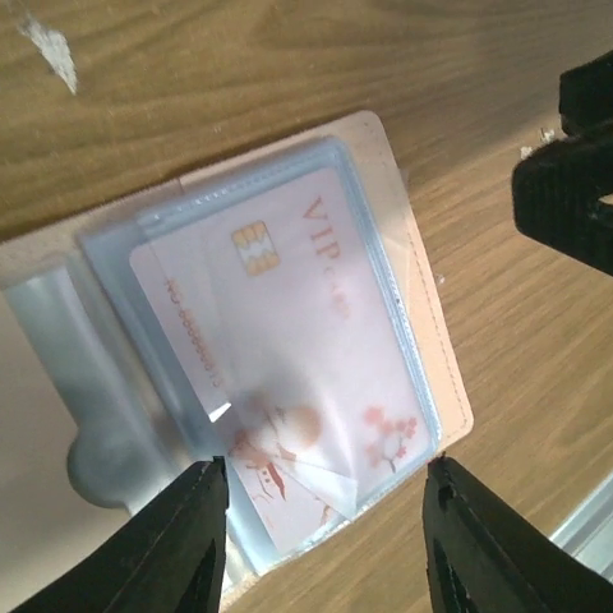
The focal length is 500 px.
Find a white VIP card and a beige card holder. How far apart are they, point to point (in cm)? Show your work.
White VIP card: at (264, 294), depth ≈ 12.4 cm
Beige card holder: at (4, 524), depth ≈ 10.9 cm
Difference in the image plane ≈ 7.6 cm
Depth difference = 12.4 - 10.9 = 1.5 cm
Distance = √(difference in the image plane² + depth difference²) = √(7.6² + 1.5²) = 7.7 cm
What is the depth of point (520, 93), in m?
0.164
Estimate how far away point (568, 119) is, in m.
0.122
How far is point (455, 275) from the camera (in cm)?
16.0
